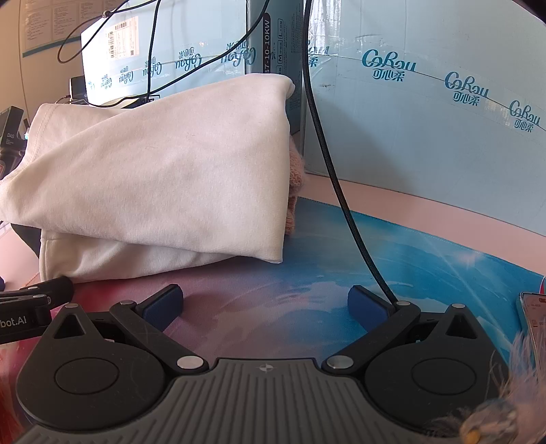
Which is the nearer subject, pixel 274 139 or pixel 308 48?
pixel 274 139

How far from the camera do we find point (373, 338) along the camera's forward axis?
0.213 ft

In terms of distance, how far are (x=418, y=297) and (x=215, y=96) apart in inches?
8.28

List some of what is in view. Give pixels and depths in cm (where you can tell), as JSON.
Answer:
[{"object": "phone", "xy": [534, 314]}, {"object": "colourful mat", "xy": [392, 260], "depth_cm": 18.0}]

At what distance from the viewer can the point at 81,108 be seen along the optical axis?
0.495 feet

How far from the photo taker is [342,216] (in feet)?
0.740

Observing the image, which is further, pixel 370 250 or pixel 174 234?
pixel 370 250

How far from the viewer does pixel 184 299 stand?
15.4 centimetres

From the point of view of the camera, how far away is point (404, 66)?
18.2cm

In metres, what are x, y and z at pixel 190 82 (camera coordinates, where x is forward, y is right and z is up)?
(0.300, -0.101, 0.199)

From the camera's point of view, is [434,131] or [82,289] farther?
[434,131]

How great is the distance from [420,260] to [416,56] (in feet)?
0.632

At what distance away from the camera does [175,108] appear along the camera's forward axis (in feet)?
0.541

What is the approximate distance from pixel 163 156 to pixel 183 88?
23.7 centimetres

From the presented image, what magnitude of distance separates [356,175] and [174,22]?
32.2cm

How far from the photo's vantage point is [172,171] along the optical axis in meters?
0.138

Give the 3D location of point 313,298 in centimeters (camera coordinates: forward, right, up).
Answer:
(15.6, 3.1, -4.5)

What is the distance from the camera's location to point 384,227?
21.4cm
